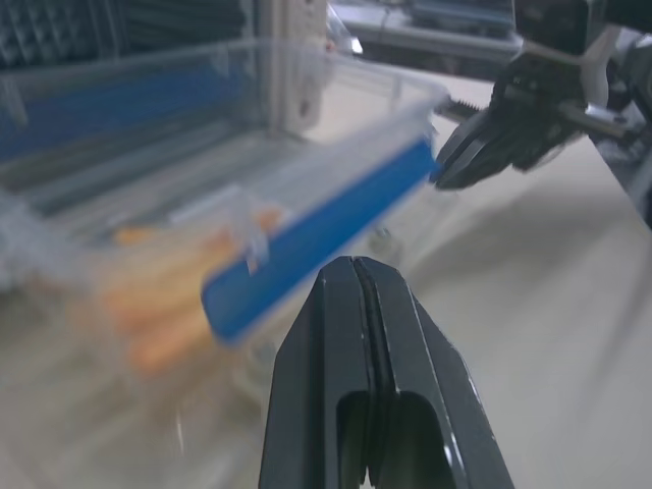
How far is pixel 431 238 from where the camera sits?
0.258m

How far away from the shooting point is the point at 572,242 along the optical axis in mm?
269

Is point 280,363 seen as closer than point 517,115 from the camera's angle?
Yes

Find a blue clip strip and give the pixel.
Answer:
[306, 239]

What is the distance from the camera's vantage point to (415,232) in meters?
0.262

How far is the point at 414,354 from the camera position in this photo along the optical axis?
62 millimetres

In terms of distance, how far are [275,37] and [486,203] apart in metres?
0.208

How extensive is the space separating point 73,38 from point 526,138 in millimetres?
328

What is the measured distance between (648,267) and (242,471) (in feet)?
0.890

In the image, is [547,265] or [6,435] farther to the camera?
[547,265]

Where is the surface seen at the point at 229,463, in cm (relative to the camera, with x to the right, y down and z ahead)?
(-3.5, 7.9, 14.4)

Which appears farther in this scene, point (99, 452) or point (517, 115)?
point (517, 115)

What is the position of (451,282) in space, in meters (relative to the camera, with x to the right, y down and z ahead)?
(0.071, 0.021, 0.228)

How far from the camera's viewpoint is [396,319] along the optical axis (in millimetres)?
67

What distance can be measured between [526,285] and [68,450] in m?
0.233

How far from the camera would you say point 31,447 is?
0.471 feet

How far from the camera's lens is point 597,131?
224mm

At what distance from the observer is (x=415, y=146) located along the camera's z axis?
0.209 metres
